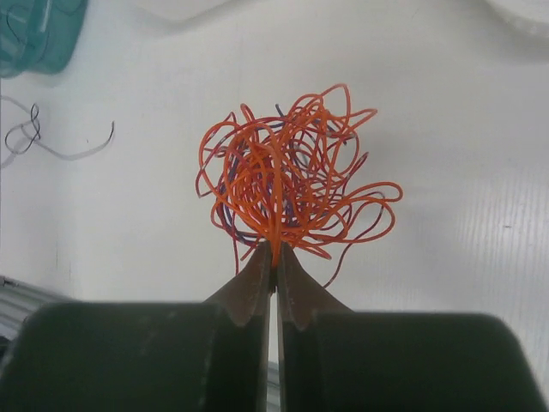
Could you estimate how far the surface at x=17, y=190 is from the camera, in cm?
66.2cm

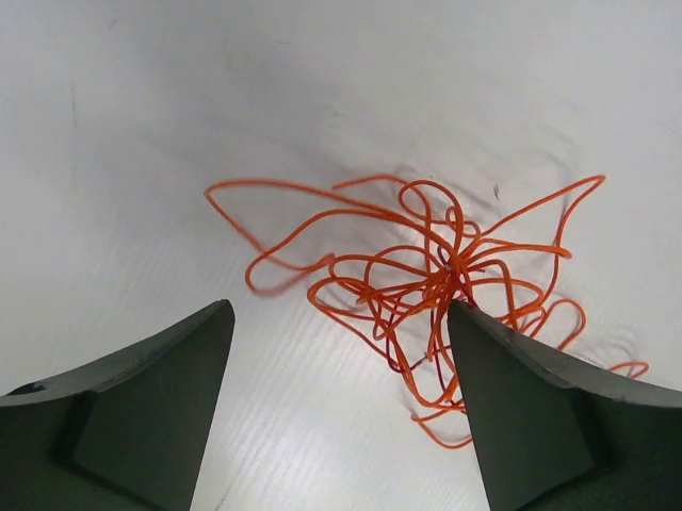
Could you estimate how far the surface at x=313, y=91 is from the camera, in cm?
17.4cm

